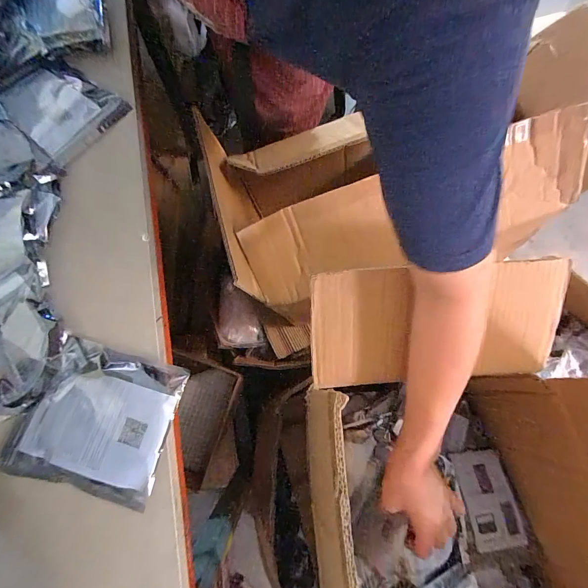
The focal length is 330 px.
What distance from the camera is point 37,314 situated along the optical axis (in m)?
0.34

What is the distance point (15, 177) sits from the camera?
0.35m

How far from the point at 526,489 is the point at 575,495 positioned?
0.10 meters

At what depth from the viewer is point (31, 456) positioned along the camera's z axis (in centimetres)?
31.5

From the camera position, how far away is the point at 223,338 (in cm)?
77.3

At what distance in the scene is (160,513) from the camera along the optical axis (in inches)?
14.70

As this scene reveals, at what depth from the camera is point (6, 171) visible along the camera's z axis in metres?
0.35

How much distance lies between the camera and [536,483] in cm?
51.1

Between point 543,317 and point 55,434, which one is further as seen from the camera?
point 543,317

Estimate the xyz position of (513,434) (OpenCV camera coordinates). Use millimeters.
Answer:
(353, 222, 543)

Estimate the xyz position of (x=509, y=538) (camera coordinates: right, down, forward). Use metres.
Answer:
(0.324, 0.364, 0.517)

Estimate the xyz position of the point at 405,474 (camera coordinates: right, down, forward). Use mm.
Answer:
(138, 220, 421)

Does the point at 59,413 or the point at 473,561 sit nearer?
the point at 59,413

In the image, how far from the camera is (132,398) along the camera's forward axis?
0.32m

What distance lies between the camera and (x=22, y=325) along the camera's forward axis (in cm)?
33.2

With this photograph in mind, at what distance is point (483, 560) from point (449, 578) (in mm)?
57

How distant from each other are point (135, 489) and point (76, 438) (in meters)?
0.07

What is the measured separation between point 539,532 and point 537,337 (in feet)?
1.05

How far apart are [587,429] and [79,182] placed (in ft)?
2.26

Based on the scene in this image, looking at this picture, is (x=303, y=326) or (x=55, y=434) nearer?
(x=55, y=434)

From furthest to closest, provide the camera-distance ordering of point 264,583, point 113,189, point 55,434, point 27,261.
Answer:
point 264,583
point 113,189
point 27,261
point 55,434

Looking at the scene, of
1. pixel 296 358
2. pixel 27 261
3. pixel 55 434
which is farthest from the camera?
pixel 296 358

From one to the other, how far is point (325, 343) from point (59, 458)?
11.43 inches
